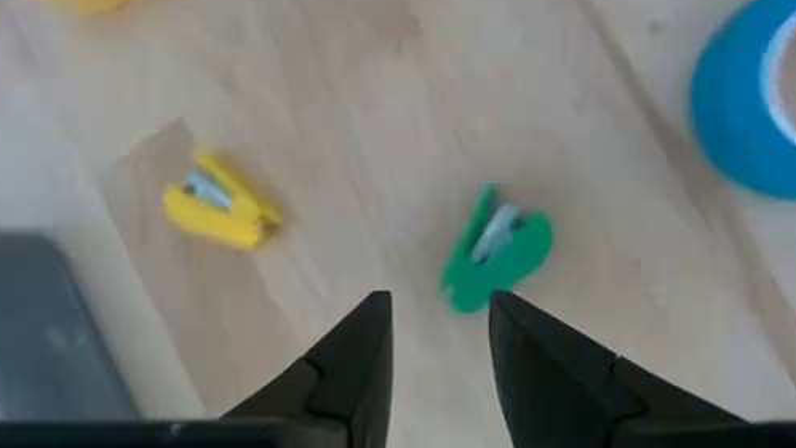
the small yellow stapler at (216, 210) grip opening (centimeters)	2
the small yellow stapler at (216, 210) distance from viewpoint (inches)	7
